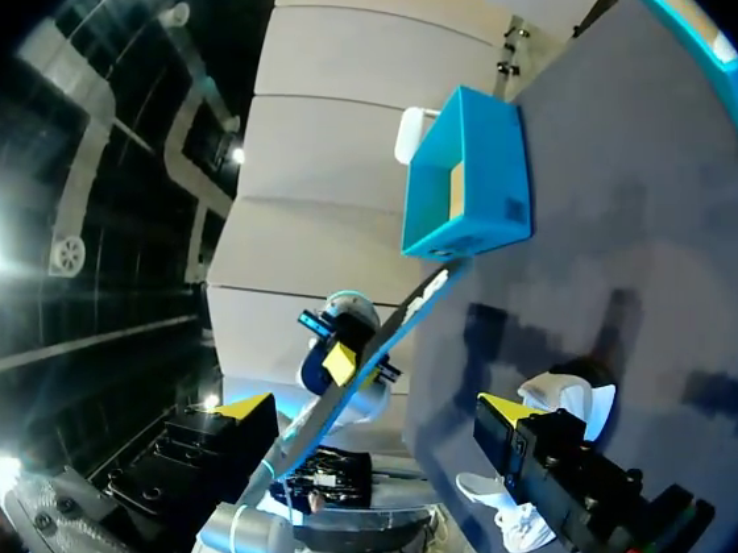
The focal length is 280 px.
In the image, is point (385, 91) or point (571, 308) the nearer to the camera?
point (571, 308)

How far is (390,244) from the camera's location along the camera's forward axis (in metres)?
1.910

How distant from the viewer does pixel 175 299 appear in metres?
4.479

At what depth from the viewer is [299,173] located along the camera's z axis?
6.140 ft

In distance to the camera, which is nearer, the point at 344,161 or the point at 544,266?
the point at 544,266

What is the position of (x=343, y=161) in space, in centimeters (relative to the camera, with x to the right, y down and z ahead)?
(-18.7, -83.2, 187.4)

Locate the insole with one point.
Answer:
(377, 348)

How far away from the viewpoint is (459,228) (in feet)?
1.500

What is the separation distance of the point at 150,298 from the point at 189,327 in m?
1.290

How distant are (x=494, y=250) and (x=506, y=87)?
200.3 cm

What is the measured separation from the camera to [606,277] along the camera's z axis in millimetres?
253

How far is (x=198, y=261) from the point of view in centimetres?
508.1

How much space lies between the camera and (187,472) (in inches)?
1.82

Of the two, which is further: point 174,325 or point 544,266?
point 174,325

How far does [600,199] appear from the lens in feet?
0.874

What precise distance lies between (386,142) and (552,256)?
1769mm

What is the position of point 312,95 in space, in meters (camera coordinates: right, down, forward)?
(-0.409, -1.319, 1.673)

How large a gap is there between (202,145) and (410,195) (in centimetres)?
542.4
